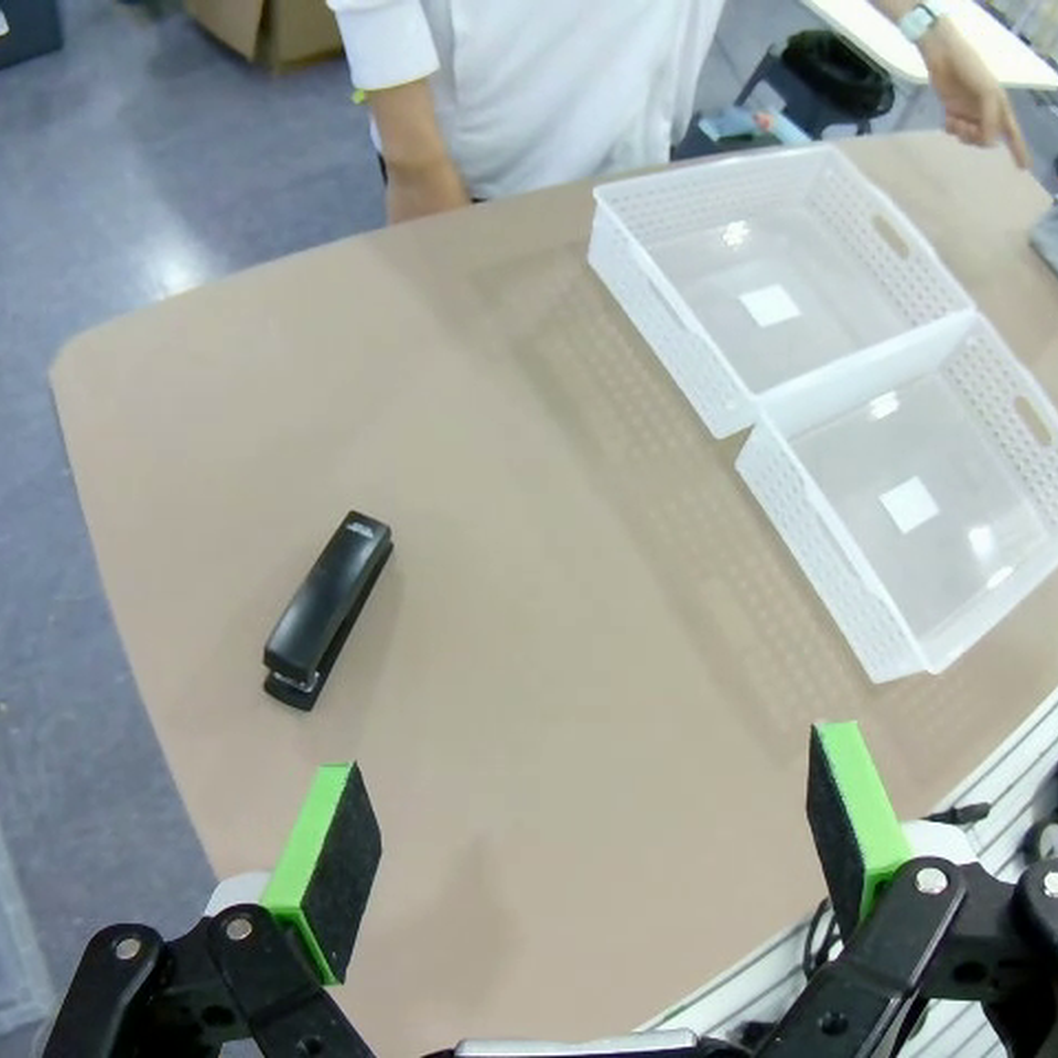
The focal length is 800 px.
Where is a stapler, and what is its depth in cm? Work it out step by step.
Pixel: (331, 609)
Opposite edges: (276, 699), (369, 519)
Apparent size = √((369 - 276)² + (699 - 519)²) = 203 px
Physical size ≈ 12.0 cm
Depth = focal length × physical size / apparent size = 800 × 12.0 / 203 = 47.3 cm
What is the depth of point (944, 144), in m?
0.85
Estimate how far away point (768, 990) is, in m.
0.55
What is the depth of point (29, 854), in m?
1.15
